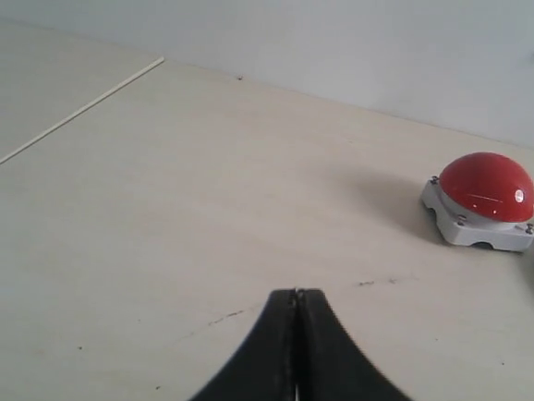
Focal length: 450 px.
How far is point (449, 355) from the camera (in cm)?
33.7
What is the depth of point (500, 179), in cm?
42.7
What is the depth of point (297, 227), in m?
0.433
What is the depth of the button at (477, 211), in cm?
43.5
